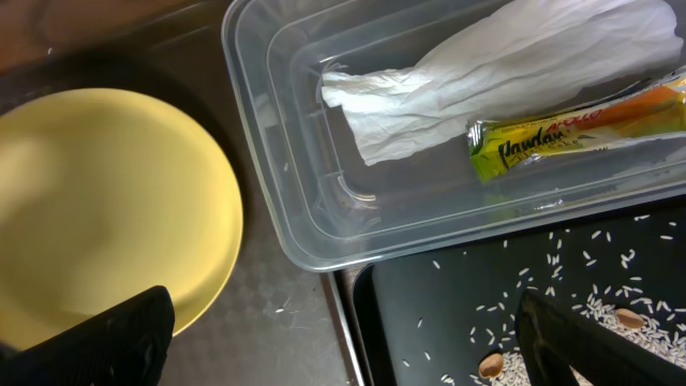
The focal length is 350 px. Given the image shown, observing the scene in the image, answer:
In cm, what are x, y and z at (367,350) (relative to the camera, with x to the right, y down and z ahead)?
(2.1, 12.2, 26.7)

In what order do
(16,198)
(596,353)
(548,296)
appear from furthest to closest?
(16,198), (548,296), (596,353)

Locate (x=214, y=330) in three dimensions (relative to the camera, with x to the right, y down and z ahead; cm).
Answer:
(-10.5, 11.6, 29.0)

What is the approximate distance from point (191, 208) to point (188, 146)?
5.0cm

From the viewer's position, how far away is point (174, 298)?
291mm

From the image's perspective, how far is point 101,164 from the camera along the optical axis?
0.950 ft

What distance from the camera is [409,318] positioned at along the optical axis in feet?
0.863

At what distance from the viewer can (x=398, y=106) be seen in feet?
0.748

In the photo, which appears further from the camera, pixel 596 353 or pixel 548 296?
pixel 548 296

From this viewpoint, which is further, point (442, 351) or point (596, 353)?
point (442, 351)

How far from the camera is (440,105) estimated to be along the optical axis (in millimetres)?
225

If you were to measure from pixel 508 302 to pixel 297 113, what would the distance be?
205mm

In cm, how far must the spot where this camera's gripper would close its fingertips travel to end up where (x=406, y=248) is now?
7.0

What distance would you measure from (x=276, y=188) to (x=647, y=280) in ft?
0.836

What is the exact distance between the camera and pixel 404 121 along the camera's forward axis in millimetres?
232

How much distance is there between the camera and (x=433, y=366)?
264mm

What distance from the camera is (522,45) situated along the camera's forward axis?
0.695 ft

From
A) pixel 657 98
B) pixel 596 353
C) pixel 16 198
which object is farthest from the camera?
pixel 16 198

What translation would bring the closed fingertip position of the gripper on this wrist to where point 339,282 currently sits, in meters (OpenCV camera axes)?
(0.000, 0.035, 0.172)

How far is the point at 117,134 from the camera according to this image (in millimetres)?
285

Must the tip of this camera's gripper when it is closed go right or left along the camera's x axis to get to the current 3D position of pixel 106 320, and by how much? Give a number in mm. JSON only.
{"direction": "left", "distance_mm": 48}

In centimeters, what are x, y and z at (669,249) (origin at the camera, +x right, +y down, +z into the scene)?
(21.8, 3.8, 22.8)

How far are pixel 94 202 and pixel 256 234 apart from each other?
145 millimetres

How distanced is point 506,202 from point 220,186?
0.210 meters

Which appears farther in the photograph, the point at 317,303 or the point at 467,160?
the point at 317,303

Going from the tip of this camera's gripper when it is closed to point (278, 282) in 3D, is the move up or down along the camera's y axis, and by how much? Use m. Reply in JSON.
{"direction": "down", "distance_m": 0.037}

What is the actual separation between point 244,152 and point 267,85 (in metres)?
0.101
